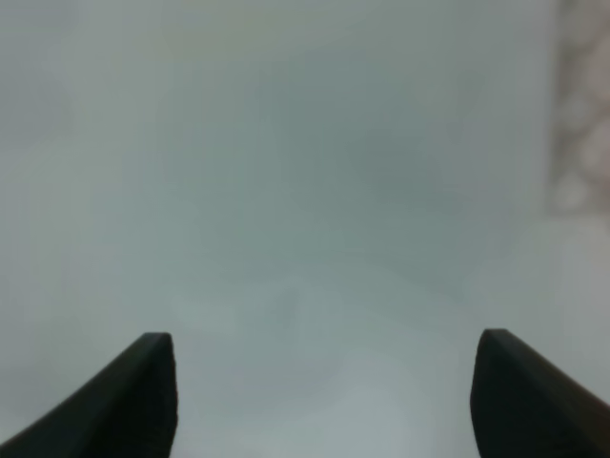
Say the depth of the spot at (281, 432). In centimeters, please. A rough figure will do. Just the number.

31

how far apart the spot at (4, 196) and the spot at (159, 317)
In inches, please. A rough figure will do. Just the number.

3

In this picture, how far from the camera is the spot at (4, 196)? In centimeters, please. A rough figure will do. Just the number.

26

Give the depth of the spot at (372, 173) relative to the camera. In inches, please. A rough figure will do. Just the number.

11

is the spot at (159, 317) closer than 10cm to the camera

nope

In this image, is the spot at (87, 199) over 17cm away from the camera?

yep

